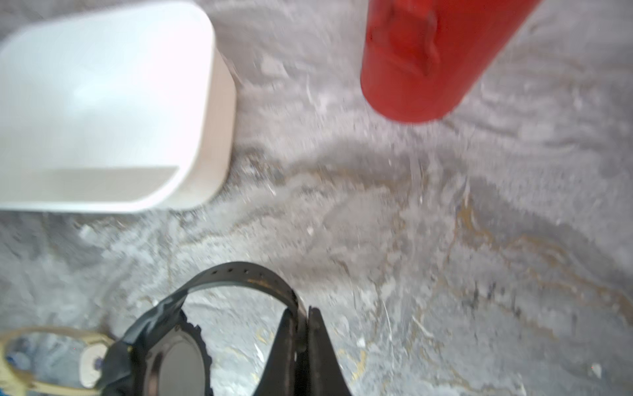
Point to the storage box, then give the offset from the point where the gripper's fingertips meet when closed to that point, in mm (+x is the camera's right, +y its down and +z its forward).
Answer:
(220, 136), offset (-72, -97, 94)

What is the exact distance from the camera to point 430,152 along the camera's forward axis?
0.611 ft

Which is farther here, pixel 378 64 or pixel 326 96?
pixel 326 96

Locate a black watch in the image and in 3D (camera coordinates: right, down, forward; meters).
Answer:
(178, 364), at (-0.054, 0.068, 0.096)

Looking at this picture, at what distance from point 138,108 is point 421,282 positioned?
33.1 cm

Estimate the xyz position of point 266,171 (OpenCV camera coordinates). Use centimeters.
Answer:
(-3.5, -2.1, 21.1)

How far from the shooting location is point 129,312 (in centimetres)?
21.0

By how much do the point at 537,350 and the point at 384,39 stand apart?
211 millimetres

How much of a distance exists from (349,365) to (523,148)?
0.678 ft

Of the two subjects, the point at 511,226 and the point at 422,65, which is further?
the point at 511,226

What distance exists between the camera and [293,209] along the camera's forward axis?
0.199 metres

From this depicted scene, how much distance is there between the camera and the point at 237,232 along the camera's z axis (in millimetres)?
205

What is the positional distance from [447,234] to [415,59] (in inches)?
4.70

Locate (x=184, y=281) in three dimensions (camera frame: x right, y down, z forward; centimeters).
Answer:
(-11.0, 7.5, 20.4)

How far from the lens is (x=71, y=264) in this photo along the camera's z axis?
235mm

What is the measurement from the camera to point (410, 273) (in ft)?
0.559

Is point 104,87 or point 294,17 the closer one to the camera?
point 294,17

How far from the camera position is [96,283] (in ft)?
0.733

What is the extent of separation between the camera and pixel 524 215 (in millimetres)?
164
